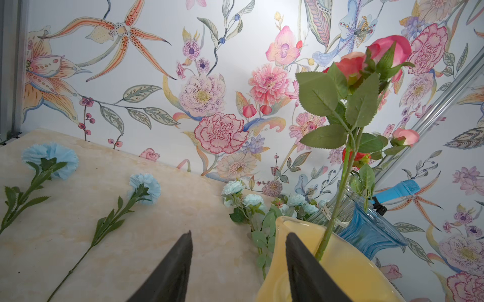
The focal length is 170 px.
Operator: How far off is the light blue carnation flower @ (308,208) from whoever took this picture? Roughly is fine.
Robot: Roughly 62 cm from the viewpoint.
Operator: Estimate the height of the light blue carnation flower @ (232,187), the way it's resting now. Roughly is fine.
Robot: It's 6 cm tall.
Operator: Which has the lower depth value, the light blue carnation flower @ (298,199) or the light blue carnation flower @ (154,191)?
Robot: The light blue carnation flower @ (154,191) is closer.
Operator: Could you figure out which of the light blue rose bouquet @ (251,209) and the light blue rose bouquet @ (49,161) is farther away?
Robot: I think the light blue rose bouquet @ (251,209).
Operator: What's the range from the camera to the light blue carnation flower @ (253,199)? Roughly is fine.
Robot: Depth: 48 cm.
